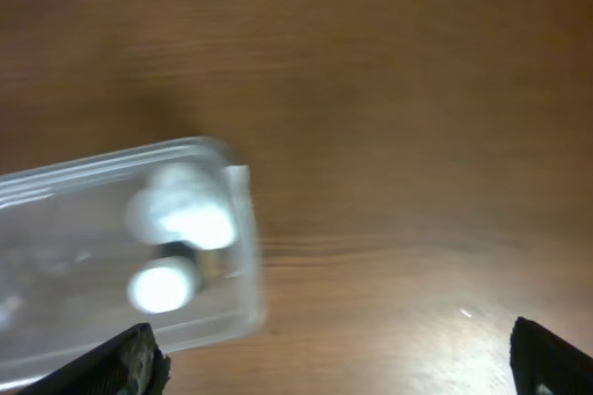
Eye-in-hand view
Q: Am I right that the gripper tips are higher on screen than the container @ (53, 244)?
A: no
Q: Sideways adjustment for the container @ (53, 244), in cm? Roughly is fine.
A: left 24
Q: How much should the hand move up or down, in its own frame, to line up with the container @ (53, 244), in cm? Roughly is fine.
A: down 10
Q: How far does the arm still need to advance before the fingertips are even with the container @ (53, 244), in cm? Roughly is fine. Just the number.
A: 22
